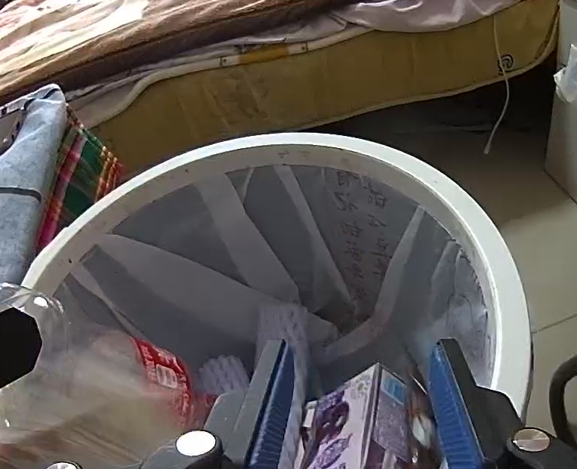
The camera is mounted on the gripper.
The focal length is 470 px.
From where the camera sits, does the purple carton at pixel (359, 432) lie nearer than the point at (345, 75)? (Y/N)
Y

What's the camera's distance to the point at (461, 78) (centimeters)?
Roughly 74.5 centimeters from the viewpoint.

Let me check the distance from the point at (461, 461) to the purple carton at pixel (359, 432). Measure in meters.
They're about 0.131 meters apart.

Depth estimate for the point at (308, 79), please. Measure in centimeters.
Around 72.8 centimeters.

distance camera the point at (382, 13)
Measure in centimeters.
Around 67.0 centimeters.

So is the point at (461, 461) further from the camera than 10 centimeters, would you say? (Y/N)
N

